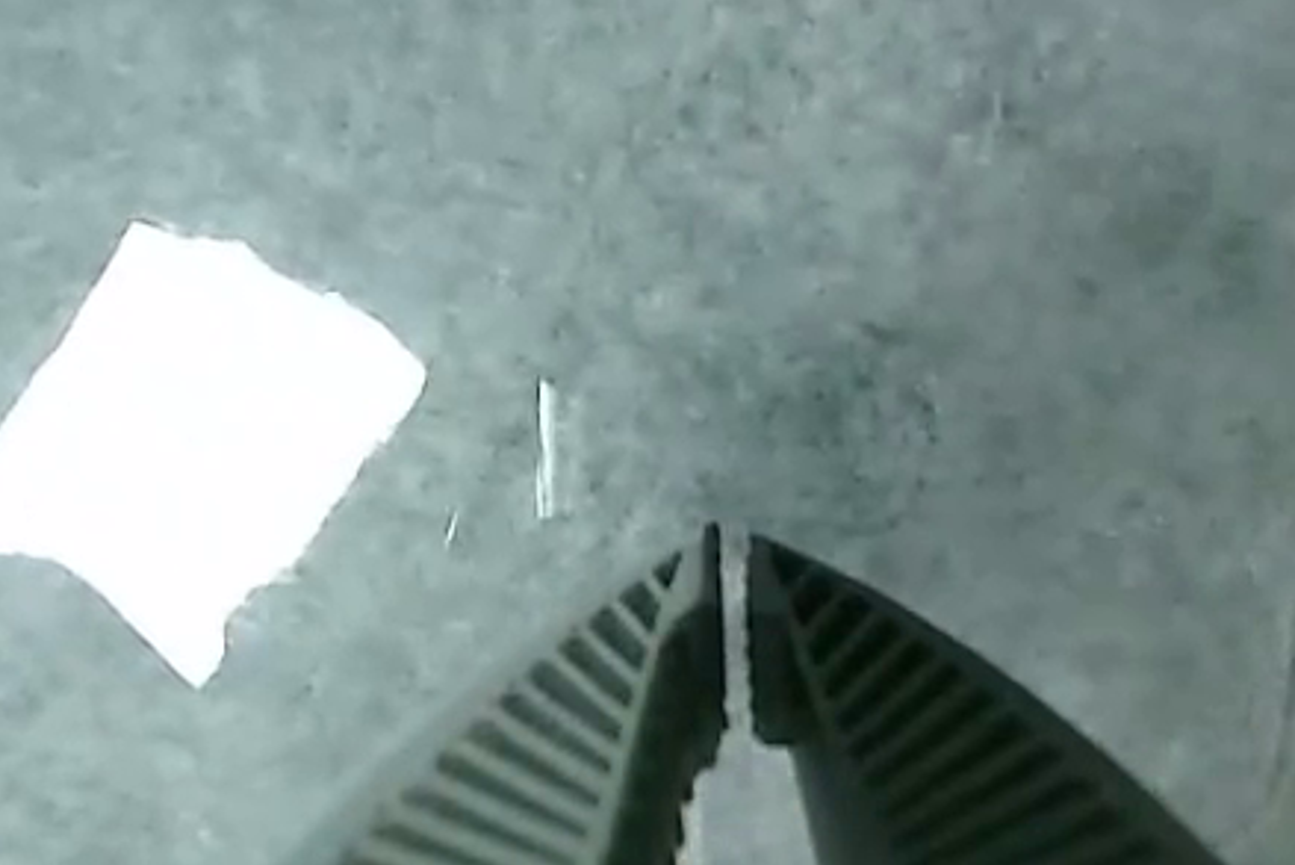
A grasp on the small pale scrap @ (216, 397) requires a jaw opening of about 3.1 centimeters.
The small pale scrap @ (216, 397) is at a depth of 13.8 centimeters.
